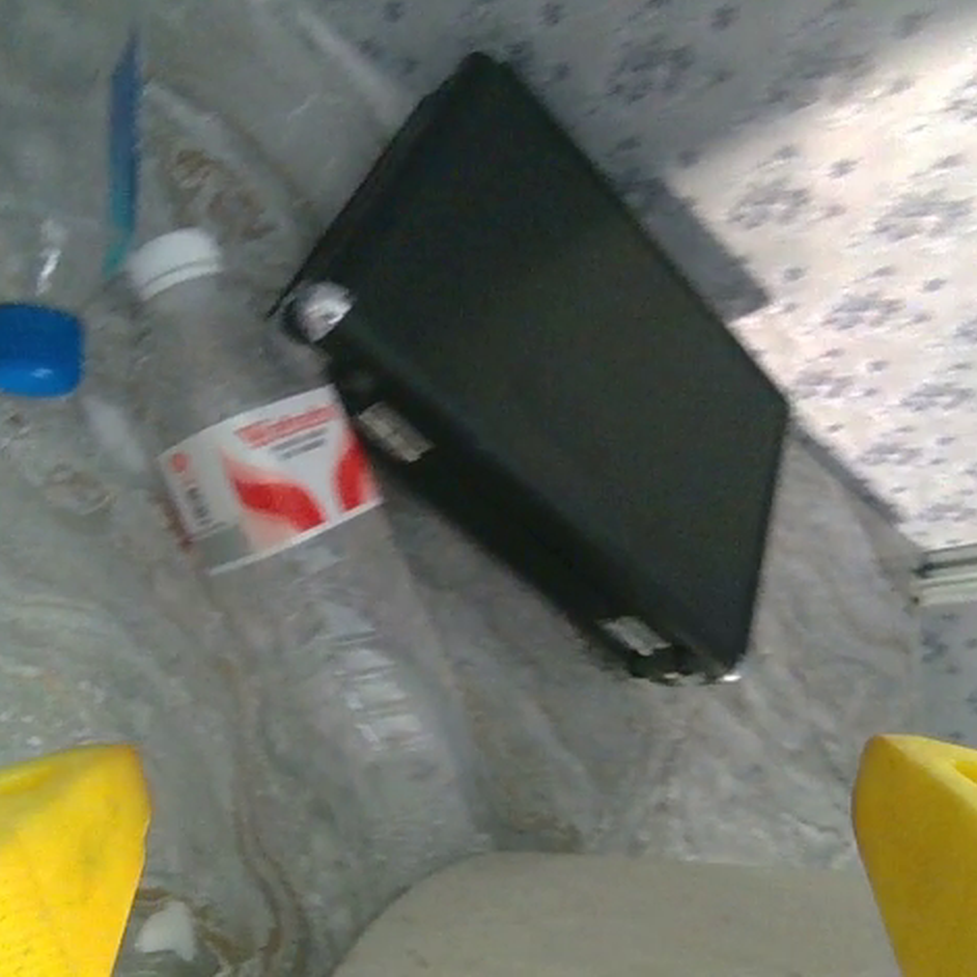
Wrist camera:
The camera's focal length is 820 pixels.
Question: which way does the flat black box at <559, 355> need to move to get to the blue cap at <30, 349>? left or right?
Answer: left

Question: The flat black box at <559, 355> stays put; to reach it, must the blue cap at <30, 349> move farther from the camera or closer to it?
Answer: farther

